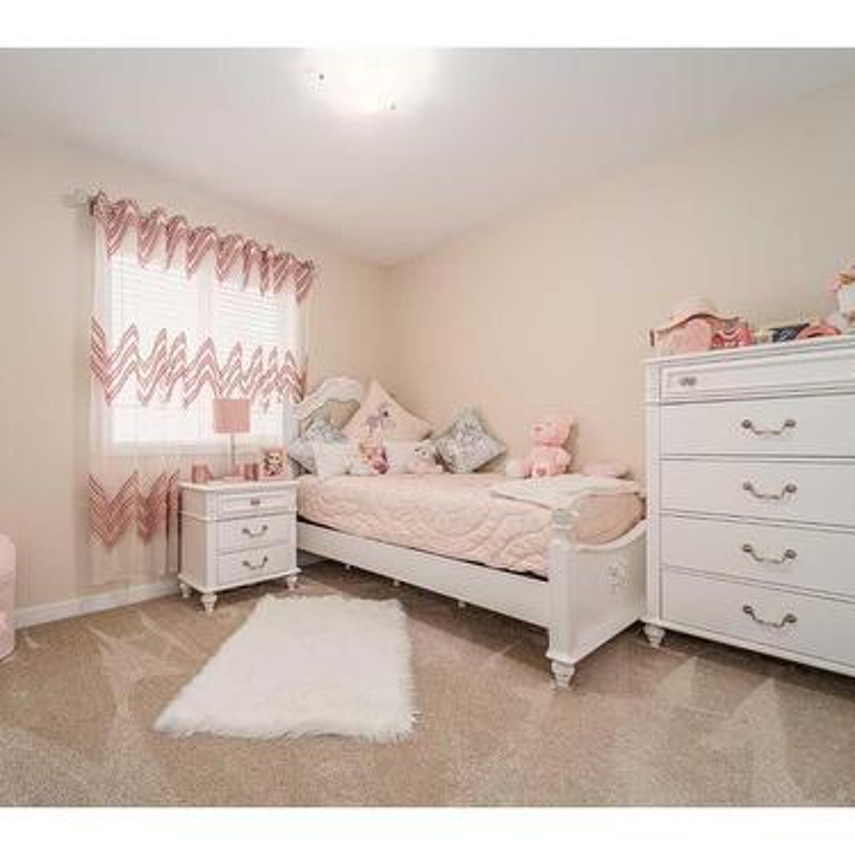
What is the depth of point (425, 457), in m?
3.372
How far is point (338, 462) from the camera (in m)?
3.205
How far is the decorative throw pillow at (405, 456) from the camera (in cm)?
334.2
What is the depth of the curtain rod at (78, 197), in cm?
251.2
